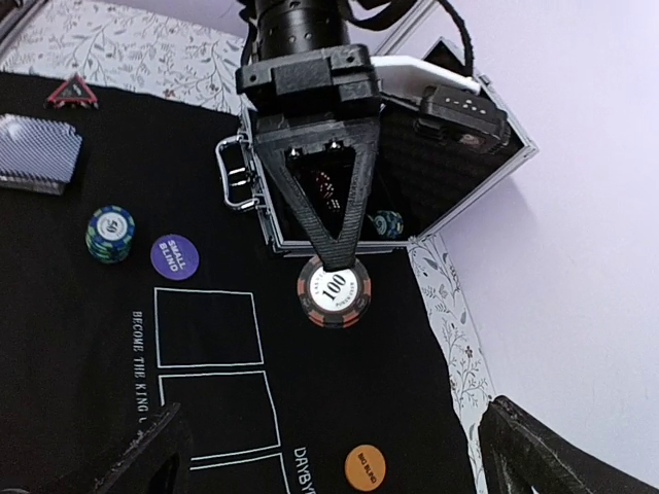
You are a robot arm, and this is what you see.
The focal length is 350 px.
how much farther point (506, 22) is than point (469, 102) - 32 centimeters
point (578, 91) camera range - 39 centimeters
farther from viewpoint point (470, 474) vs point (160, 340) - Point (470, 474)
